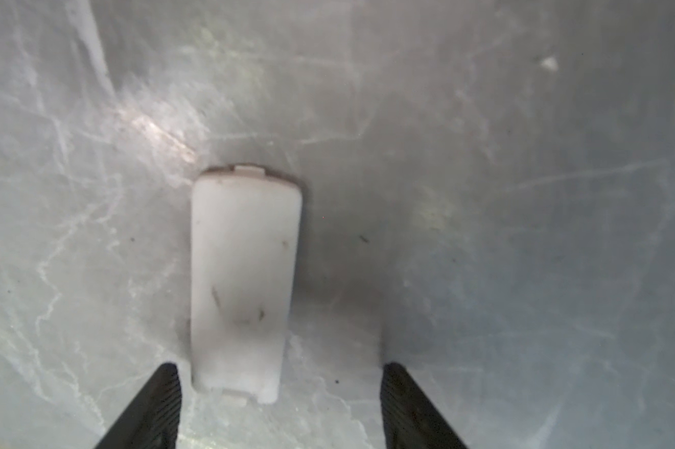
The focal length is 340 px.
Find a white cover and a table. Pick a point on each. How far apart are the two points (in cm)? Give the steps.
White cover: at (246, 280), depth: about 8.3 cm
Table: at (497, 154), depth: about 7.2 cm
Gap in the image plane: about 6.1 cm
Depth gap = 8.3 - 7.2 = 1.1 cm
Straight-line distance = sqrt(gap in the image plane^2 + depth gap^2) = sqrt(6.1^2 + 1.1^2) = 6.2 cm
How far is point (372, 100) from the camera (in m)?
0.070
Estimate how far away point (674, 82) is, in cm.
6.4
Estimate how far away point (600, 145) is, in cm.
7.0
